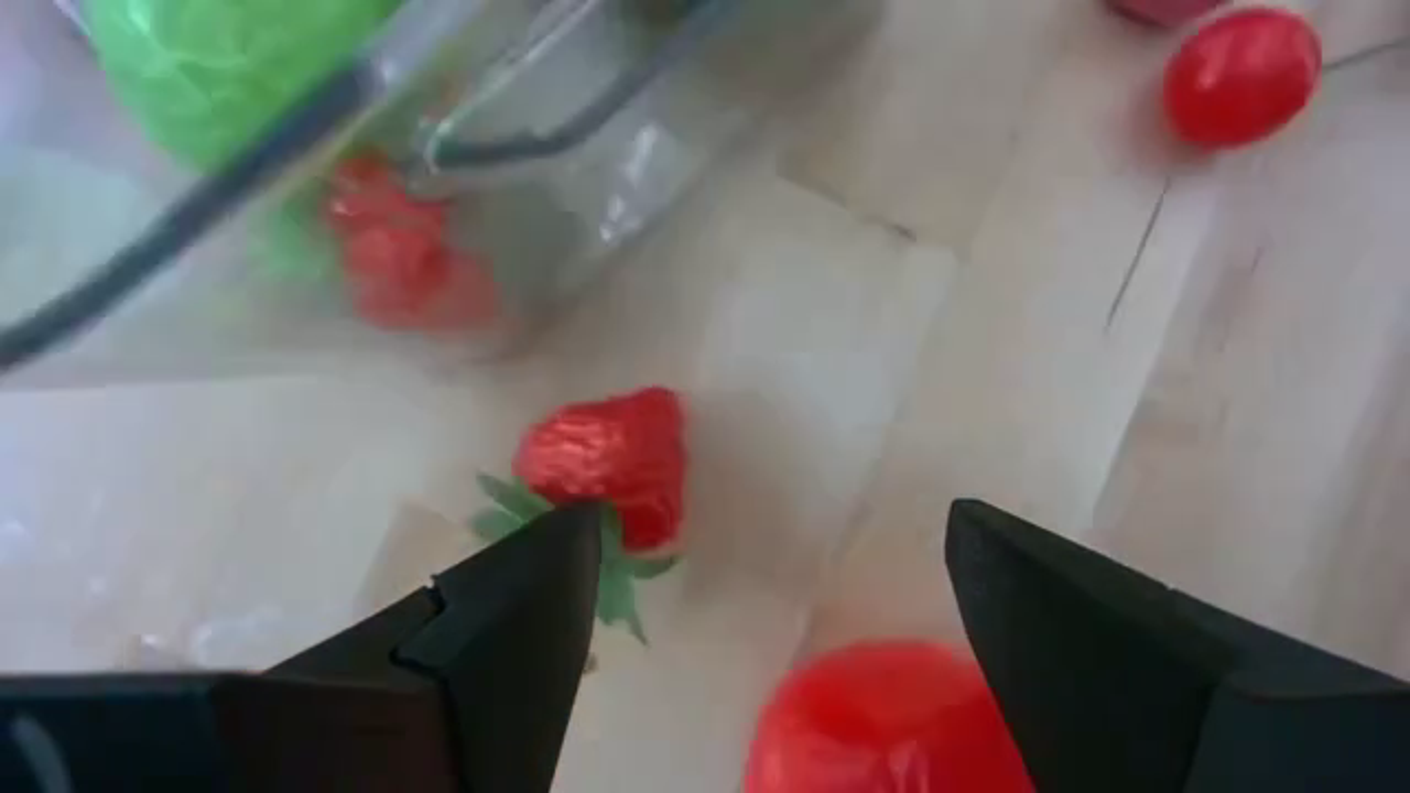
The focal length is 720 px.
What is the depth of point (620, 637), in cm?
14.8
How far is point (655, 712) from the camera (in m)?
0.15
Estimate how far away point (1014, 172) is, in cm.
15.1
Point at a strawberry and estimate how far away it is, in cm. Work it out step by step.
Position in the image: (604, 450)
Endpoints: (514, 460), (678, 524)
Apparent span = sqrt((678 - 514)^2 + (524 - 460)^2) = 176 px
True span: about 3.1 cm
Distance = focal length * true span / apparent span = 720 * 3.1 / 176 = 12.7 cm
